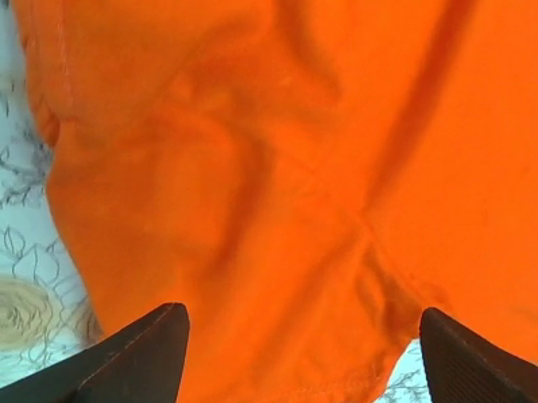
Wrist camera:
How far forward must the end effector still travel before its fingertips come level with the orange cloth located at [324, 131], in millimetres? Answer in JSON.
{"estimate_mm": 73}
